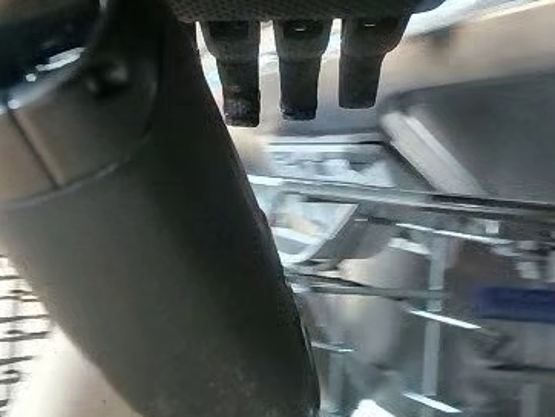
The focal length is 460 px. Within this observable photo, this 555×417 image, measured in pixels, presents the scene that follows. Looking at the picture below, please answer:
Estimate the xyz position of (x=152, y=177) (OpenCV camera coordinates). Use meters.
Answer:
(-0.016, -0.004, 0.060)

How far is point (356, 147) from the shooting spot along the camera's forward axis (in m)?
0.254

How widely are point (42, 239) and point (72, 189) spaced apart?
0.010 metres

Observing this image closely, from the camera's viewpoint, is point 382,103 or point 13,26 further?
point 382,103

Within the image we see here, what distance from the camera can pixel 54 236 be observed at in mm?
61

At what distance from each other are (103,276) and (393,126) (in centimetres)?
21.6

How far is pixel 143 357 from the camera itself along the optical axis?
78 mm

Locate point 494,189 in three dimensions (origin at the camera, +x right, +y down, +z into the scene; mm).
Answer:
(108, -10, 238)

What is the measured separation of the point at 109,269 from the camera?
6.5 centimetres

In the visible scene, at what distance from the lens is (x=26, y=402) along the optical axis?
0.208m

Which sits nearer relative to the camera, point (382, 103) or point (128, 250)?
point (128, 250)

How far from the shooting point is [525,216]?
18.4 cm

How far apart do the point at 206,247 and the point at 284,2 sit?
0.040 m

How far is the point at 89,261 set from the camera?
2.51 inches

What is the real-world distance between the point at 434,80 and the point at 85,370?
0.692 ft

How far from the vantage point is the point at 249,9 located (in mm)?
73

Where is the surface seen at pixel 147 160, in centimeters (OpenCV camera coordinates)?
(-1.7, -0.6, 5.9)

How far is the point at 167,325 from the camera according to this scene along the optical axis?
0.075m

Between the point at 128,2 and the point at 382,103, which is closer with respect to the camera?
the point at 128,2

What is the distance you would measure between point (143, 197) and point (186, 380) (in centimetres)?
3.9

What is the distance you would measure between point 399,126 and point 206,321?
20.4 centimetres
